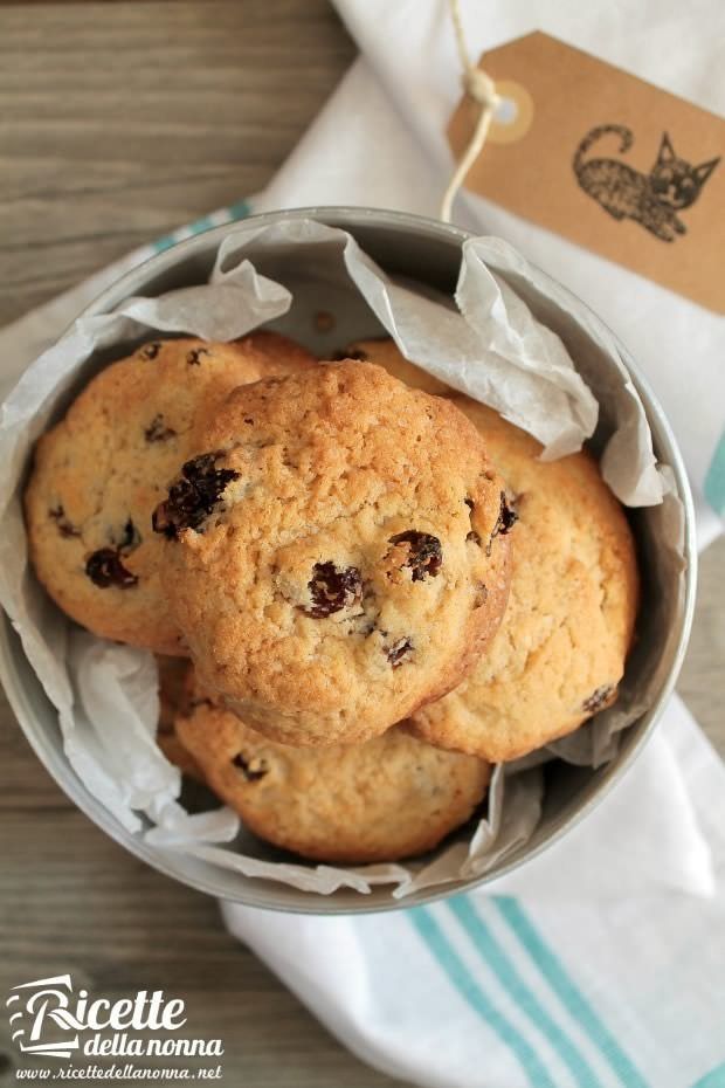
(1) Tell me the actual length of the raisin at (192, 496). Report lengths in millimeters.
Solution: 22
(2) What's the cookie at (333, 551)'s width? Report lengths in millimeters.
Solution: 78
